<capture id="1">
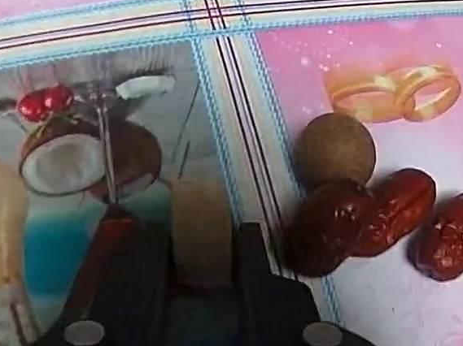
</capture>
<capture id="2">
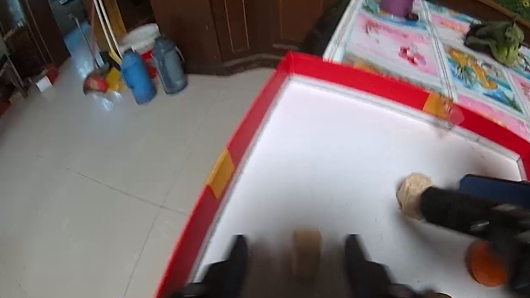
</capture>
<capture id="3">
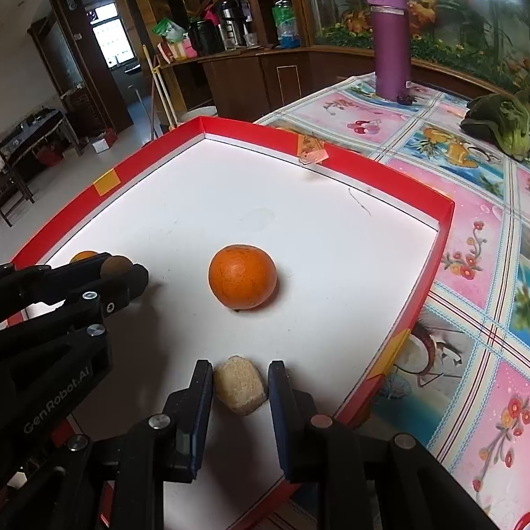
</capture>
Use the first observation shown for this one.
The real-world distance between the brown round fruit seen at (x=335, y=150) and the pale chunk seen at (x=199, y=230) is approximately 1.6 inches.
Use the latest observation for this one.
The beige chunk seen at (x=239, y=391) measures 0.8 inches across.
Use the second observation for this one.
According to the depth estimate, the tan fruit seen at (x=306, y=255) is 4.7 inches from the camera.
